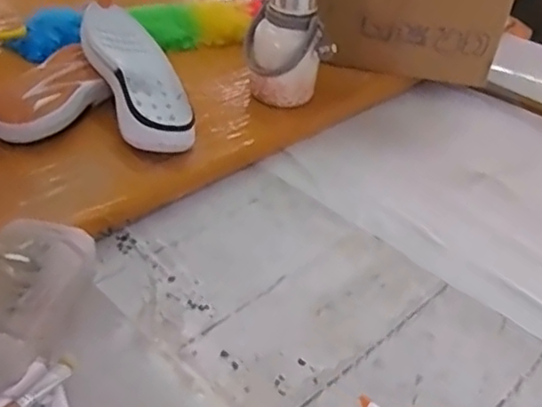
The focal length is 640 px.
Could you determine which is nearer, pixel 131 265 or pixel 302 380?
pixel 302 380

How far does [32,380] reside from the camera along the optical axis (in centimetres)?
54.8

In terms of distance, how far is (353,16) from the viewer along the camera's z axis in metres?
1.056

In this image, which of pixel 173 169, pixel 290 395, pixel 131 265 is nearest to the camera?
pixel 290 395

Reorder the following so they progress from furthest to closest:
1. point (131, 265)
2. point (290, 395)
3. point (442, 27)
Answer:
point (442, 27)
point (131, 265)
point (290, 395)

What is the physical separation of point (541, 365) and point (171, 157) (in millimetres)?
495

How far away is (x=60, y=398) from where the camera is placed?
0.534 meters

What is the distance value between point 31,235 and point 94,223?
0.486 ft

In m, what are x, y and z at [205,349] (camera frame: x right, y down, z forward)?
(-0.064, 0.143, 0.640)

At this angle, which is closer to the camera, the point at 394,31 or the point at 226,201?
the point at 226,201

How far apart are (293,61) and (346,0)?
20.3cm

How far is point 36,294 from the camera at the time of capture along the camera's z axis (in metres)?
0.548

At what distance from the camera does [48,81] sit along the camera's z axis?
0.863 metres

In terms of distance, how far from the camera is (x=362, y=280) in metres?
0.739

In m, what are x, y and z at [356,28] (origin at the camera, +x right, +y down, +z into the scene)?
(0.143, -0.292, 1.066)

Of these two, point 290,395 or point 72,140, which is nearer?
point 290,395

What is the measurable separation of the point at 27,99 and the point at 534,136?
785 mm

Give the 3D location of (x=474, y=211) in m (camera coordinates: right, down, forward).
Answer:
(0.282, 0.010, 0.881)

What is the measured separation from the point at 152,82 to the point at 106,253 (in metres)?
0.266

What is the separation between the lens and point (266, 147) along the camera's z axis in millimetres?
912

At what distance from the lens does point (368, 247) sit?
79.0 cm

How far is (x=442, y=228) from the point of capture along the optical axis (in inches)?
33.19

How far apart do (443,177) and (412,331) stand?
324 mm
